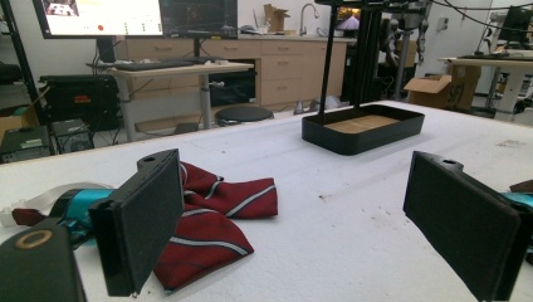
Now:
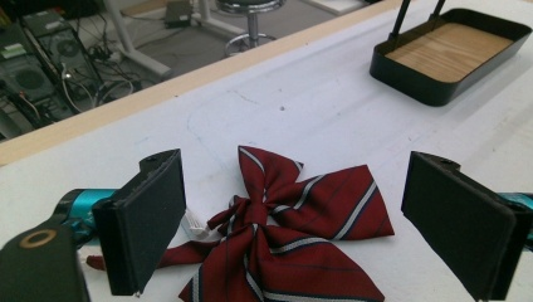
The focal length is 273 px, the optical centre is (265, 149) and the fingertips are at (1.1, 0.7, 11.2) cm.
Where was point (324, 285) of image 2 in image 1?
[204, 233]
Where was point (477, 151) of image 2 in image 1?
[370, 178]
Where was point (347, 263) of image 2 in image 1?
[226, 223]
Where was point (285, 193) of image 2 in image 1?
[198, 186]
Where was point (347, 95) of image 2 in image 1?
[278, 147]
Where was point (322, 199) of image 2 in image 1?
[224, 191]
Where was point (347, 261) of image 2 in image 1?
[227, 222]
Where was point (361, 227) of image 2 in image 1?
[250, 208]
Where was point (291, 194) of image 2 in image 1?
[203, 188]
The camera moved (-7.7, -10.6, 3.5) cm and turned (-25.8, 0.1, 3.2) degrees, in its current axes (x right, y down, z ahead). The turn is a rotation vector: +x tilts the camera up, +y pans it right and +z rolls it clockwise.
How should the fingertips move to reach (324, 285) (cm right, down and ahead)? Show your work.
Same point in image 1: (204, 233)
Lens distortion: small
Without the rotation = (204, 233) rotated by (25.8, -0.1, -3.2) degrees = (207, 110)
Parallax in y = 110 - 285 = -175 px
Pixels from centre = 110 - 149 = -39 px
Depth = (focal length * move down - pixels from centre * move ahead) / parallax = (273 * (-10.6) - (-39) * 3.5) / (-175) = (-2893.8 - (-136.5)) / (-175) = -2757.3 / (-175) = 15.8 cm
Right of the camera = (x - centre x) * depth / focal length = (324 - 265) * 15.8 / 273 = 3.4 cm
Down from the camera = (y - centre y) * depth / focal length = (285 - 149) * 15.8 / 273 = 7.9 cm
Offset = (right, down, depth) - fingertips = (3.4, 7.9, 15.8) - (1.1, 0.7, 11.2) = (2.3, 7.2, 4.6) cm
Is that point where the fingertips would close? no
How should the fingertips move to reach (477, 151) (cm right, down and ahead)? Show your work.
Same point in image 1: (370, 178)
Lens distortion: small
Without the rotation = (370, 178) rotated by (25.8, -0.1, -3.2) degrees = (374, 45)
Parallax in y = 45 - 151 = -106 px
Pixels from centre = 45 - 149 = -104 px
Depth = (focal length * move down - pixels from centre * move ahead) / parallax = (273 * (-10.6) - (-104) * 3.5) / (-106) = (-2893.8 - (-364)) / (-106) = -2529.8 / (-106) = 23.9 cm
Right of the camera = (x - centre x) * depth / focal length = (477 - 265) * 23.9 / 273 = 18.6 cm
Down from the camera = (y - centre y) * depth / focal length = (151 - 149) * 23.9 / 273 = 0.2 cm
Offset = (right, down, depth) - fingertips = (18.6, 0.2, 23.9) - (1.1, 0.7, 11.2) = (17.5, -0.5, 12.7) cm
Is that point where the fingertips would close? no
